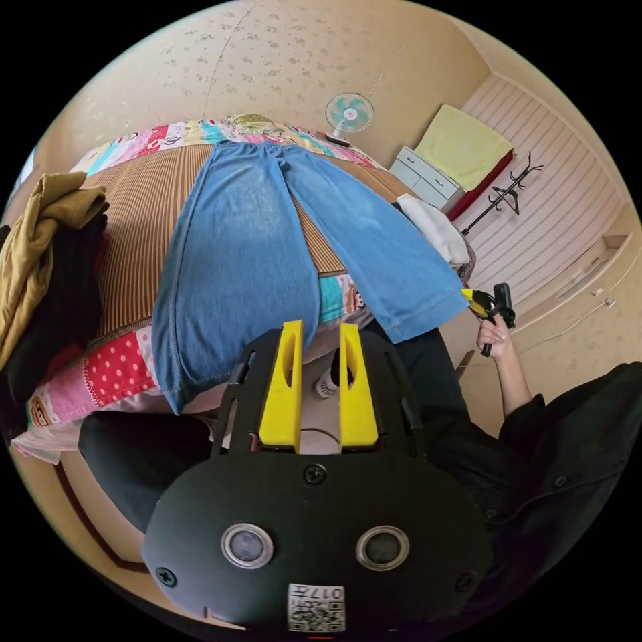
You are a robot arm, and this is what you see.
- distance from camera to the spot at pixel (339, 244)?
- About 43.0 centimeters.
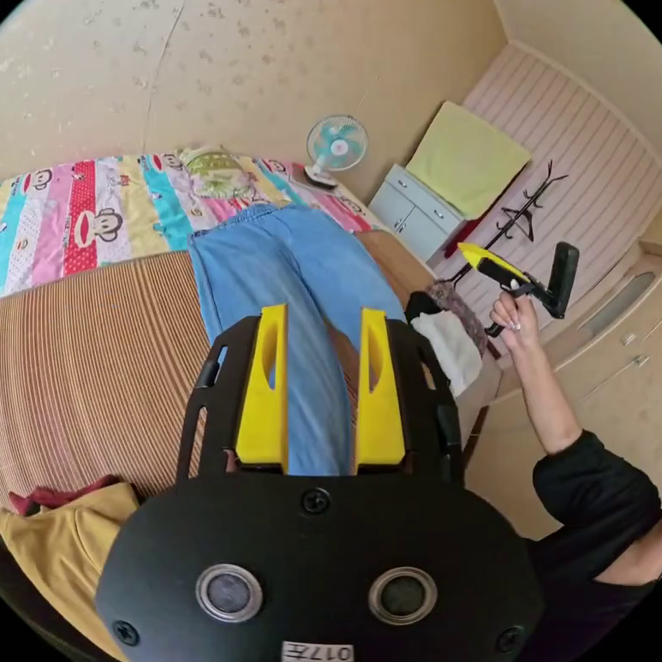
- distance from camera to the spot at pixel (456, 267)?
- About 258.7 centimeters.
